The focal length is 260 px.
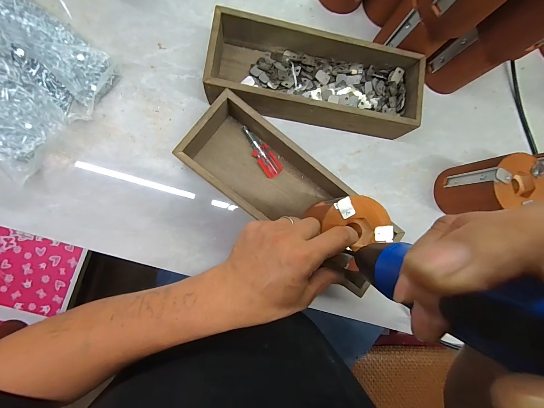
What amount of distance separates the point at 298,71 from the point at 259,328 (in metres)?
0.340

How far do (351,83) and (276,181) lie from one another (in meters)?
0.179

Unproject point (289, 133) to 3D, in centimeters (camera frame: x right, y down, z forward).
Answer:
(2.7, -10.3, 37.5)

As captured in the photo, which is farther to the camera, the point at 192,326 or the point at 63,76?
the point at 63,76

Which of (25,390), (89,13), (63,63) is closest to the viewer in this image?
(25,390)

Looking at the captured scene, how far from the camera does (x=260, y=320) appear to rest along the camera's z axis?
0.226m

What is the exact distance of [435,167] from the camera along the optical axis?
0.404 metres

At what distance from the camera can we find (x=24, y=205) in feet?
1.095

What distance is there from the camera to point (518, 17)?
0.271 metres

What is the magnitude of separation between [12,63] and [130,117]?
0.132 metres

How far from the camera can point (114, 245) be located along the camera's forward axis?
1.119 feet

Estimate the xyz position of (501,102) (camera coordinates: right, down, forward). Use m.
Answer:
(0.392, -0.174, 0.429)

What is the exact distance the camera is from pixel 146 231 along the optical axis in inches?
13.66

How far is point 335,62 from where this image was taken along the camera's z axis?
0.369 metres

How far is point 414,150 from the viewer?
0.404m

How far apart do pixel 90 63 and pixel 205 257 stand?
287 millimetres

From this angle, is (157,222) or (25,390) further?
(157,222)

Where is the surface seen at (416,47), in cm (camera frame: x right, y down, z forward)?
(19.3, -20.9, 33.7)

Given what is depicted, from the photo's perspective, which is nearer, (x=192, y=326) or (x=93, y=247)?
(x=192, y=326)

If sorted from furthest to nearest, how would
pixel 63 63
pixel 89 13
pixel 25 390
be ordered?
pixel 89 13
pixel 63 63
pixel 25 390

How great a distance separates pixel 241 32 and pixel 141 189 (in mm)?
245

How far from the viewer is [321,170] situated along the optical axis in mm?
313
